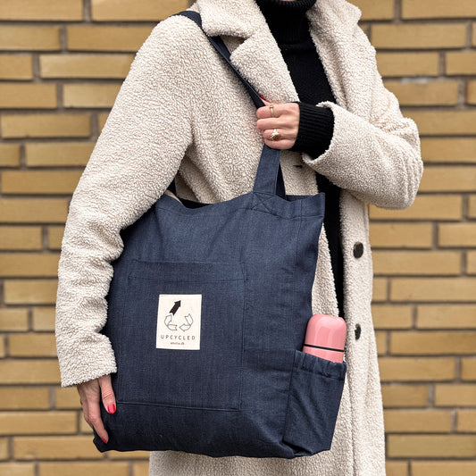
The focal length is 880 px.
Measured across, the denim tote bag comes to 0.4 m.
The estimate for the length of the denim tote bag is 0.7 m.
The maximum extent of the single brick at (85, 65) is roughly 0.2 m.
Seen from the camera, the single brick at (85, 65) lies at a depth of 2.0 m.
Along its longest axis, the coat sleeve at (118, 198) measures 0.6 m.
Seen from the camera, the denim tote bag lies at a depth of 1.3 m.
